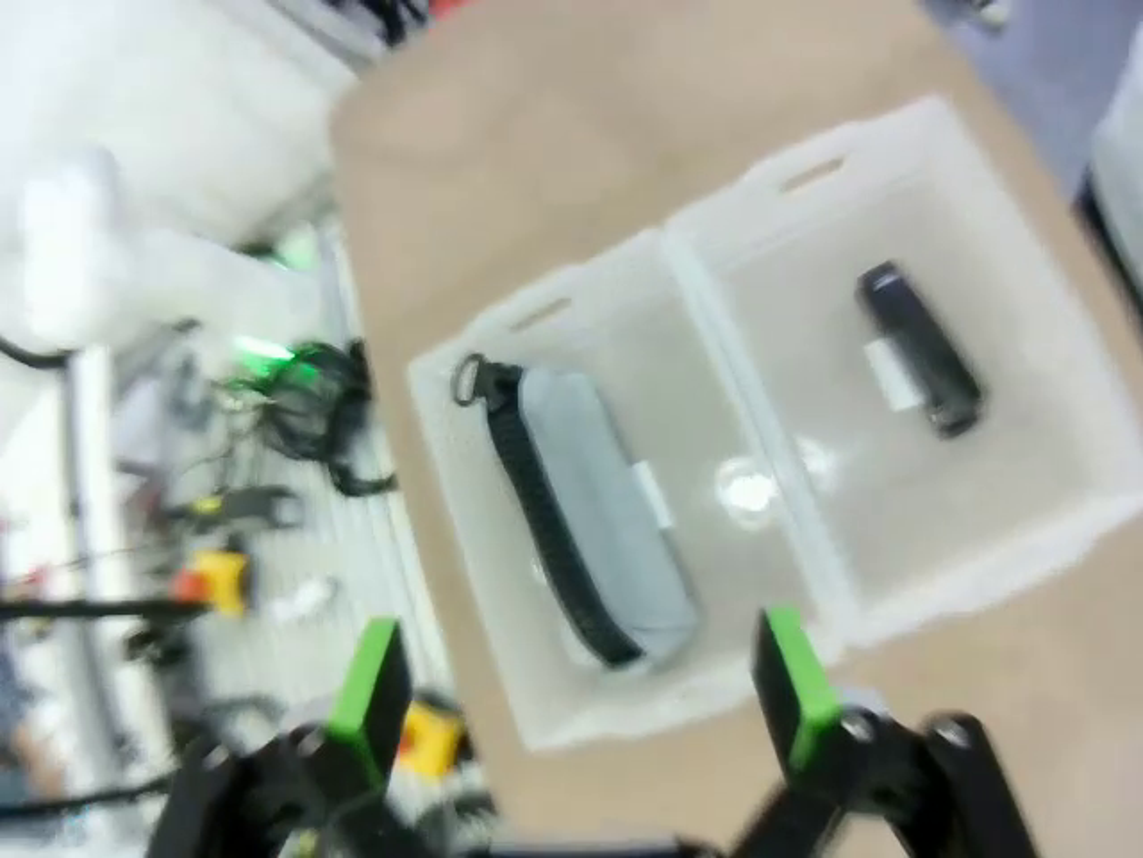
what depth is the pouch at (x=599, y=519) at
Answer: About 43.8 centimeters.
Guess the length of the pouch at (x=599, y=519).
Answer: Estimated 21.5 centimeters.
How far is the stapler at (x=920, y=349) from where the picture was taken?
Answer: 35.1 centimeters, roughly.
